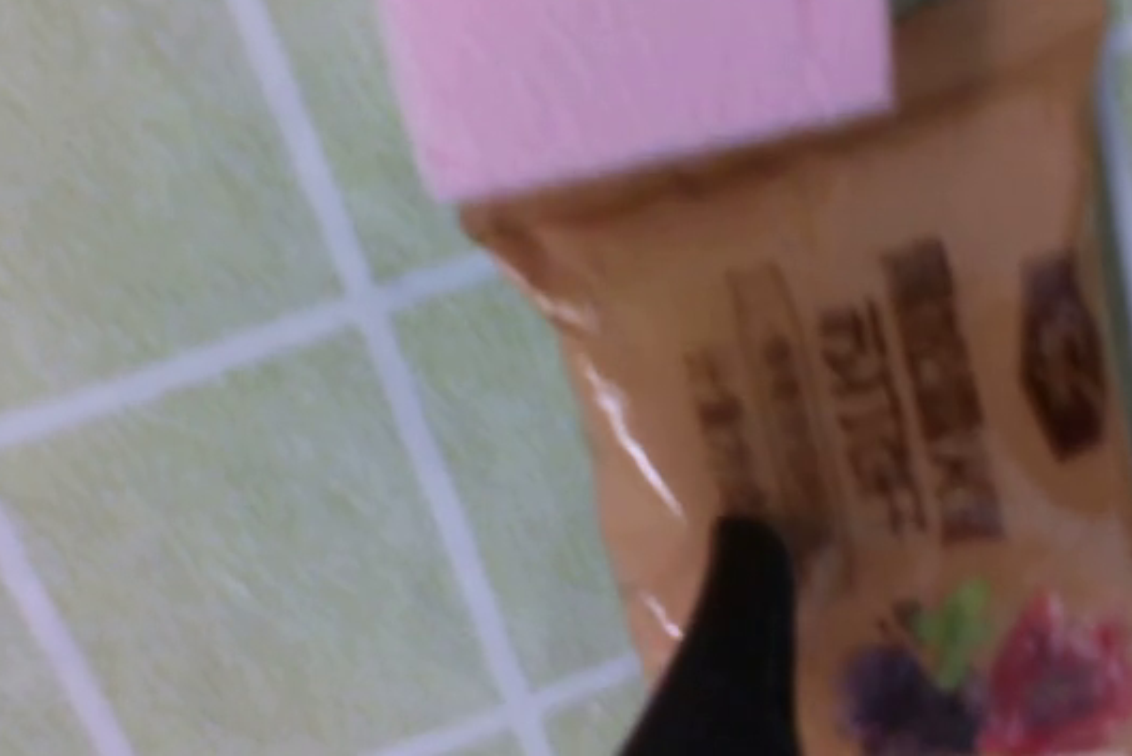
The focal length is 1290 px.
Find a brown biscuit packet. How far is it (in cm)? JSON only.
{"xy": [831, 337], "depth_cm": 11.7}
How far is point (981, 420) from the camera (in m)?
0.123
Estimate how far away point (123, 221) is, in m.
0.119
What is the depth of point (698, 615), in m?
0.095
